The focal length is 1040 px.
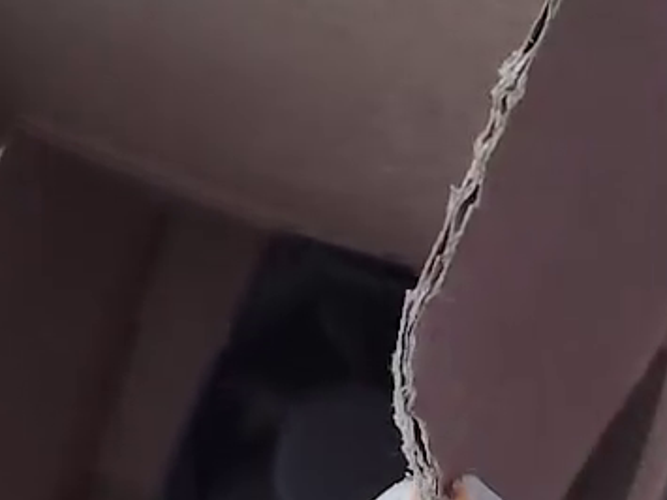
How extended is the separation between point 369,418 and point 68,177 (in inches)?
4.06

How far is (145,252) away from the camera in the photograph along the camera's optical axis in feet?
1.027

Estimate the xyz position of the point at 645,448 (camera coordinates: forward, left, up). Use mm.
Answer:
(176, -55, -35)

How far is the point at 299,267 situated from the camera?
274mm

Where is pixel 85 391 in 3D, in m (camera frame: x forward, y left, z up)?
(0.300, 0.075, -0.041)

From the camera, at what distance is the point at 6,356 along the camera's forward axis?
263 millimetres

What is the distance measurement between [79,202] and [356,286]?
80 millimetres

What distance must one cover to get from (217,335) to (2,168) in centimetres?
9.1

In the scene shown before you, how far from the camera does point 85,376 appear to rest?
29.9 cm

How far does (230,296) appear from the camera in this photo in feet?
1.016

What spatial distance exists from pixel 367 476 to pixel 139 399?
0.294 feet

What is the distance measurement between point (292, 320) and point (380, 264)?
0.090 ft

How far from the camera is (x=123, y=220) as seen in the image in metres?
0.299

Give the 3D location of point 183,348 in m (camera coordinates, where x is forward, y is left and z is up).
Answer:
(0.311, 0.046, -0.029)

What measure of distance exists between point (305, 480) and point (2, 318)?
90 millimetres

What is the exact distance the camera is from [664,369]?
0.179 meters

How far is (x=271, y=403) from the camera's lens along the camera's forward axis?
268mm

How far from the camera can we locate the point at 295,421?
26.5cm
